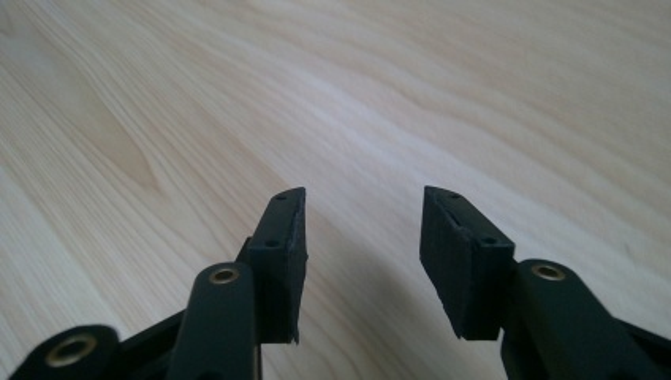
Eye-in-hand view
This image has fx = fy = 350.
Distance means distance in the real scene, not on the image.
[request] Determine the distance from pixel column 606, row 125 to pixel column 301, row 312.
[reply] They're about 15 cm apart.
[request] Give the depth of pixel column 464, row 349 relative to the camera.
[reply] 11 cm from the camera.
[request] Please give distance of pixel column 508, row 195 from pixel column 464, row 349.
[reply] It comes to 6 cm.
